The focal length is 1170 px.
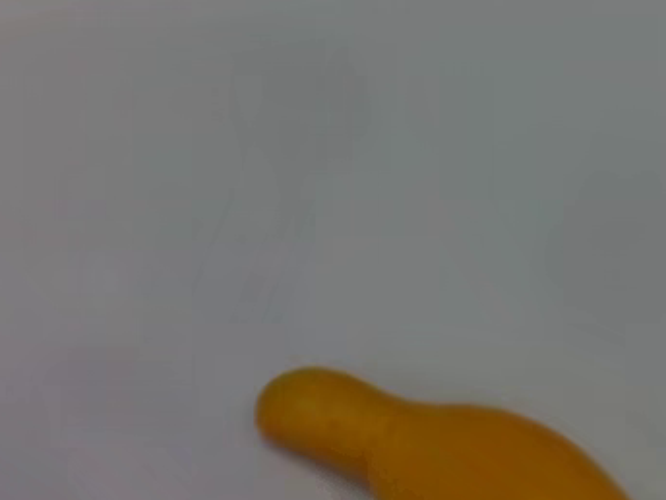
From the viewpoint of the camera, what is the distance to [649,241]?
24.6cm

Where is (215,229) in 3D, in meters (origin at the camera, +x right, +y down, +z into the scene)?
(-0.026, -0.004, 0.257)

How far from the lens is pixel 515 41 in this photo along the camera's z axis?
276 millimetres

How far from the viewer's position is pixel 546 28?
0.277 m

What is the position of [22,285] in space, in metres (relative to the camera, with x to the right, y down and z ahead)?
(-0.067, 0.008, 0.254)

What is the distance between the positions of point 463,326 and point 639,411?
0.123 feet

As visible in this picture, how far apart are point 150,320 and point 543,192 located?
0.290 ft

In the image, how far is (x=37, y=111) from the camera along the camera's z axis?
278mm

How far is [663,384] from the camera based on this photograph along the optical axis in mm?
230

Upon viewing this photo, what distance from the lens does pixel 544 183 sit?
0.255 metres

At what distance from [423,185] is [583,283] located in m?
0.041

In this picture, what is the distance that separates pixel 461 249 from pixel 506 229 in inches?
0.42

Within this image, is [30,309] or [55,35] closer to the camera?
[30,309]

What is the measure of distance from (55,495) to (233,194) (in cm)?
7.4

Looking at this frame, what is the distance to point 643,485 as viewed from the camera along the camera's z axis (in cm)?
22.0

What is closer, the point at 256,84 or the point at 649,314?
the point at 649,314

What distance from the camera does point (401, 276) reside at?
246mm

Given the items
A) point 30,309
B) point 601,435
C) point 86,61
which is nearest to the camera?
point 601,435

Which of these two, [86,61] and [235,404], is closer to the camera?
[235,404]

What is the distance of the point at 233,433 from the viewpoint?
232 mm

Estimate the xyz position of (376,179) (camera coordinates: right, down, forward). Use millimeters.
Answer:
(10, -16, 260)

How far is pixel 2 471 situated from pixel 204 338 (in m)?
0.046

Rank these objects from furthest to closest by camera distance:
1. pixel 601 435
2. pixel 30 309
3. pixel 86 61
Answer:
pixel 86 61 > pixel 30 309 > pixel 601 435
